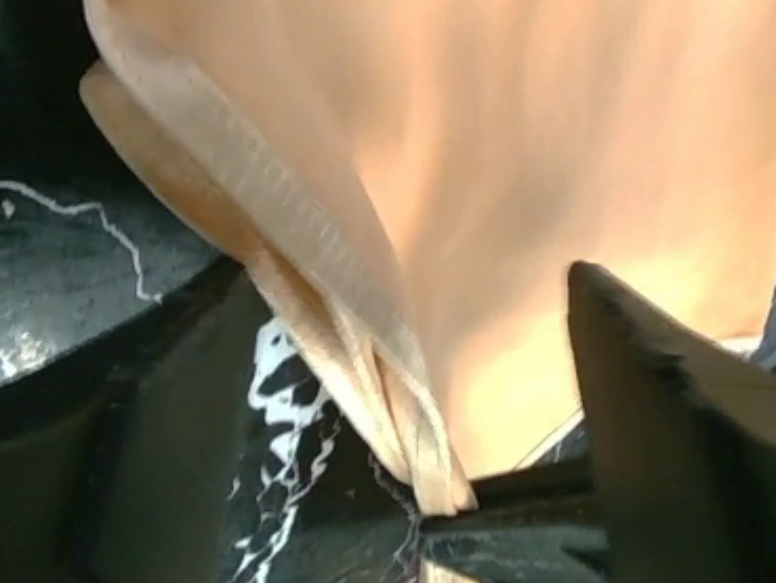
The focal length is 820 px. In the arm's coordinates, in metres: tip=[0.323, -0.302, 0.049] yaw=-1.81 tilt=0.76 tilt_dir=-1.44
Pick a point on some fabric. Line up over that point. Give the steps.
Fabric: pixel (436, 49)
Spot straight below the gripper: (306, 191)
Offset right in the image: about 0.031 m
Offset up in the image: about 0.025 m
Image right, in the arm's axes = (cos(yaw), sin(yaw)) = (cos(-1.81), sin(-1.81)) = (-0.237, -0.972)
Image up, in the arm's axes = (-sin(yaw), cos(yaw)) = (0.972, -0.237)
Move = offset right * image right + offset up * image up = 0.031 * (-0.237, -0.972) + 0.025 * (0.972, -0.237) = (0.017, -0.036) m
New position = tip + move = (0.323, -0.302) + (0.017, -0.036) = (0.340, -0.338) m
Distance to move = sqrt(0.017^2 + (-0.036)^2) = 0.040 m
Lined up to begin with (within 0.02 m)? 0.040 >= 0.02, so no
